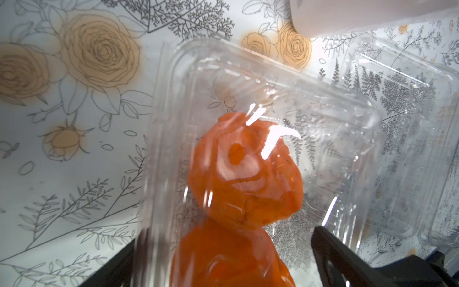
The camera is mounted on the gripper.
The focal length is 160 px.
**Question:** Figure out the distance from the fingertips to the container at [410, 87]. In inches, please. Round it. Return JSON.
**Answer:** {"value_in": 12}

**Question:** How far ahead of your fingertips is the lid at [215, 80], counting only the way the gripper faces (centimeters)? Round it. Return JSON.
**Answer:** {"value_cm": 7}

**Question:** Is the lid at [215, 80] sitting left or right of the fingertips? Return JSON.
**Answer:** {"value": "left"}

